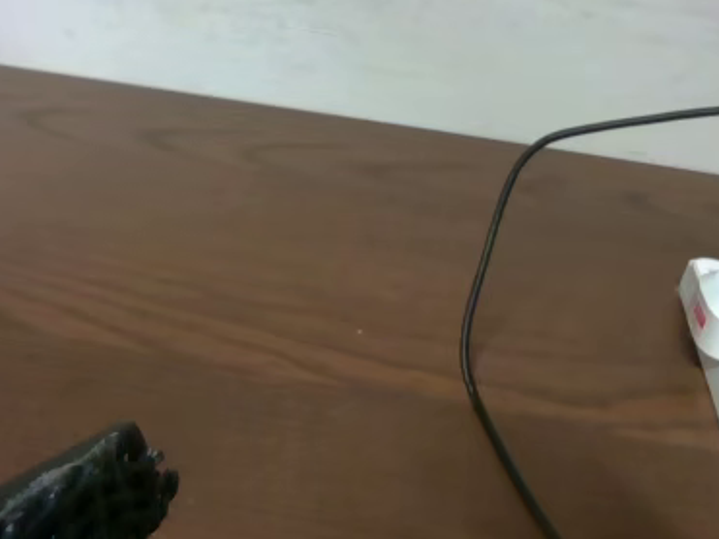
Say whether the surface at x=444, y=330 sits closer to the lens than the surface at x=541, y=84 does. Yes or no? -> yes
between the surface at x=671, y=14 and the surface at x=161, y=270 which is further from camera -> surface at x=671, y=14
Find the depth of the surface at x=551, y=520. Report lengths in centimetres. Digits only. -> 26.5
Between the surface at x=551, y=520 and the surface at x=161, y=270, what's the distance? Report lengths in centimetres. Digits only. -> 27.6
